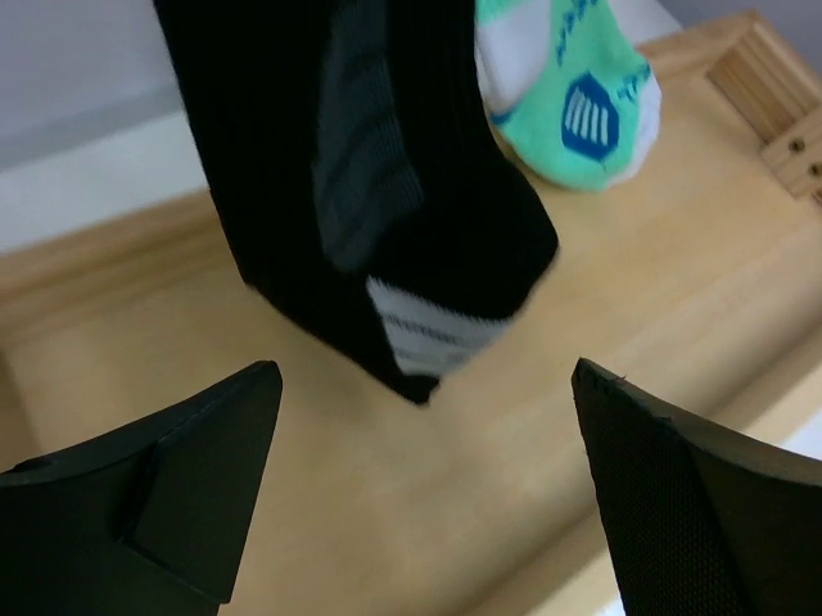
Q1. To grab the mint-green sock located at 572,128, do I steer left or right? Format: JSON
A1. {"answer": "right"}

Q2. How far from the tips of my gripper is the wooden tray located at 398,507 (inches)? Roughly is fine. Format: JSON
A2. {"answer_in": 4}

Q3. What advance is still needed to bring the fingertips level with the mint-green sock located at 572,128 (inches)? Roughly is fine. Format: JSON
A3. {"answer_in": 7}

